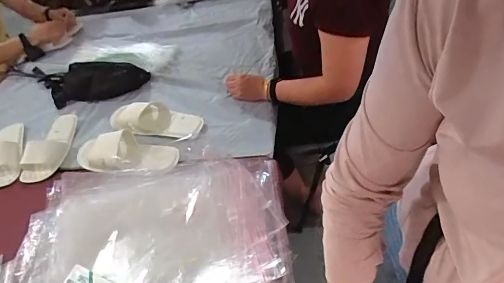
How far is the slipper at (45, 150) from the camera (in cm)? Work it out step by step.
Edges: (64, 114), (29, 183)
Physical size parallel to the image plane ≈ 20.8 cm
Size in the image = √((64 - 29)² + (183 - 114)²) = 77 px
Focal length ≈ 350 px
Depth = focal length × physical size / size in the image = 350 × 20.8 / 77 = 94.5 cm
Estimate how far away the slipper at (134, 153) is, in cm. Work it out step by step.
Edges: (79, 149), (179, 152)
Physical size parallel to the image plane ≈ 25.3 cm
Size in the image = √((179 - 79)² + (152 - 149)²) = 100 px
Depth = focal length × physical size / size in the image = 350 × 25.3 / 100 = 88.5 cm
